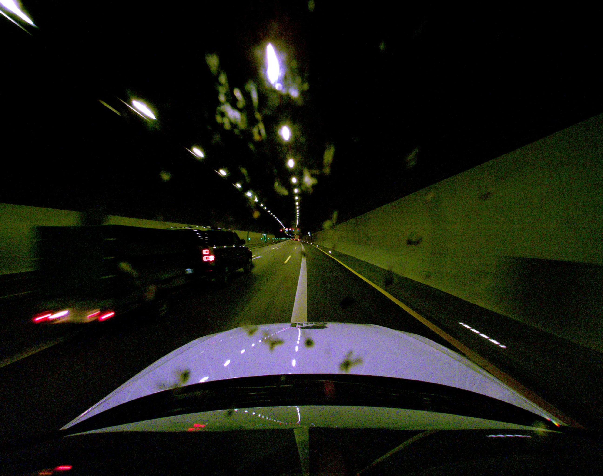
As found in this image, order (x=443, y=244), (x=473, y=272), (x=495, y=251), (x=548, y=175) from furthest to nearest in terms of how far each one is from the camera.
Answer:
(x=443, y=244) > (x=473, y=272) > (x=495, y=251) > (x=548, y=175)

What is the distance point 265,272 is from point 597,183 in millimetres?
9480

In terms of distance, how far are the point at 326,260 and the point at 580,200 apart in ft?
39.5

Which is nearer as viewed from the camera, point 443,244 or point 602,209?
point 602,209

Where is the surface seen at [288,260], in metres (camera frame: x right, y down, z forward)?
(-1.20, 1.58, 15.24)

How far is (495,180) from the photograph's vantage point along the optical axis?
4475 millimetres

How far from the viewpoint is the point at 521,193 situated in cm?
404

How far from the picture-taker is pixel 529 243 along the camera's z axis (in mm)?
3977

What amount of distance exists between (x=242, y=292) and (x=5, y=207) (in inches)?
459

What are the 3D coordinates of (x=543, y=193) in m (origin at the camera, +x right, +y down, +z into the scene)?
(3.86, -0.69, 3.66)

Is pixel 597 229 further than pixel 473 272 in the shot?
No

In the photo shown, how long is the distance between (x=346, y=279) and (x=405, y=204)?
11.8 feet

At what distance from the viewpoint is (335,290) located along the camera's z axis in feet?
20.9

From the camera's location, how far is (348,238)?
20621 millimetres

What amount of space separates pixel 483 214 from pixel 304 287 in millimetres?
4810

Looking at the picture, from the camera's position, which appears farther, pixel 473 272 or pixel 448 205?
pixel 448 205

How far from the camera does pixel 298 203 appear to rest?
127 feet

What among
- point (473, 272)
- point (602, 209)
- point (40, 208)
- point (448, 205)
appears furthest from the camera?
point (40, 208)

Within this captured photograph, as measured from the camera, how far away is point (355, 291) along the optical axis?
6.29m

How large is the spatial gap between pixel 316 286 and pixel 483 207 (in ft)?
15.1

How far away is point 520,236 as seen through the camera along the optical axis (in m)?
4.14

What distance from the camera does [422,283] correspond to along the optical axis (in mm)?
6872

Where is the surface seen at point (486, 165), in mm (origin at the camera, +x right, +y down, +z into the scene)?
(3674, -1433, 4578)
